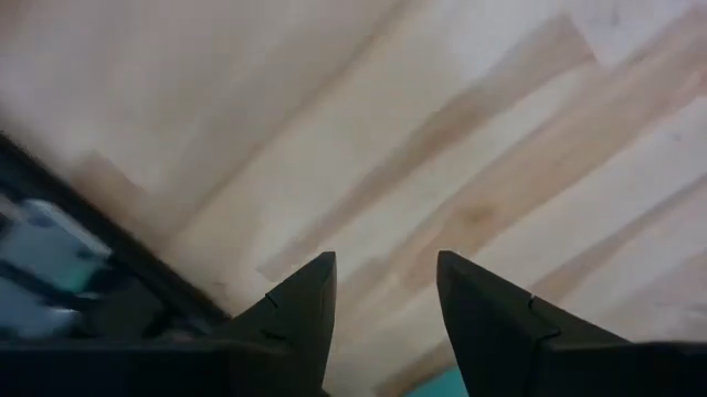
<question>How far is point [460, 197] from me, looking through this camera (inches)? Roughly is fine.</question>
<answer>From the viewpoint of this photo, point [460, 197] is 9 inches away.</answer>
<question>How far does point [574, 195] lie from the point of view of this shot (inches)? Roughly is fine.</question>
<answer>The distance between the lens and point [574, 195] is 8 inches.</answer>
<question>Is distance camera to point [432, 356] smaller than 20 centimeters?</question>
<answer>No.</answer>
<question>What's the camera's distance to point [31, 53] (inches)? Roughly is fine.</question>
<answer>The camera is separated from point [31, 53] by 8 inches.</answer>
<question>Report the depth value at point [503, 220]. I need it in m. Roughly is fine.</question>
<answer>Relative to the camera, point [503, 220] sits at a depth of 0.22 meters.</answer>
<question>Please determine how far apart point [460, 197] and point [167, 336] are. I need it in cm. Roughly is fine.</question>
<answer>The distance separating point [460, 197] and point [167, 336] is roughly 20 centimeters.</answer>
